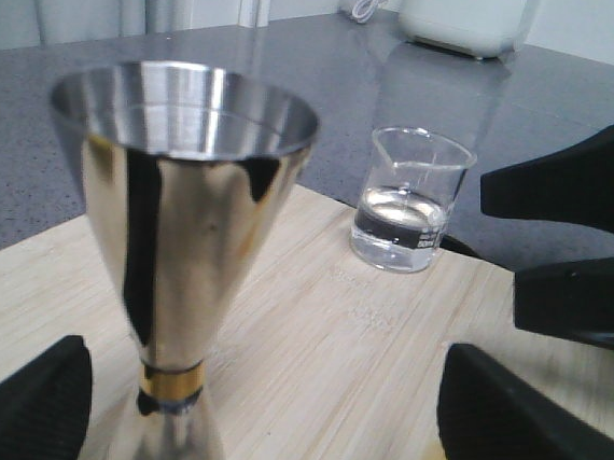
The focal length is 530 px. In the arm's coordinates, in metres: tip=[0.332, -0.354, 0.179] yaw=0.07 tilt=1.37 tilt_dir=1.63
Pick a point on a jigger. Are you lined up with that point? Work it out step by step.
Jigger: pixel (181, 259)
Where the gripper would land if lowered vertically: (269, 376)
Offset right in the picture ~ -0.019 m
Offset up in the picture ~ -0.012 m, ignoring height (the point only appears above the landing spot because of the viewpoint)
Picture right, in the arm's axes = (cos(yaw), sin(yaw)) = (cos(0.07), sin(0.07)) = (0.998, 0.070)
Picture up, in the arm's axes = (-sin(yaw), cos(yaw)) = (-0.070, 0.998)
Move = offset right * picture right + offset up * picture up = -0.019 * (0.998, 0.070) + (-0.012) * (-0.070, 0.998) = (-0.018, -0.013) m
Target = tip + move = (0.332, -0.354) + (-0.018, -0.013) = (0.314, -0.367) m
Distance to move = sqrt((-0.018)**2 + (-0.013)**2) = 0.022 m
Lined up (within 0.02 m)? 0.022 >= 0.02, so no
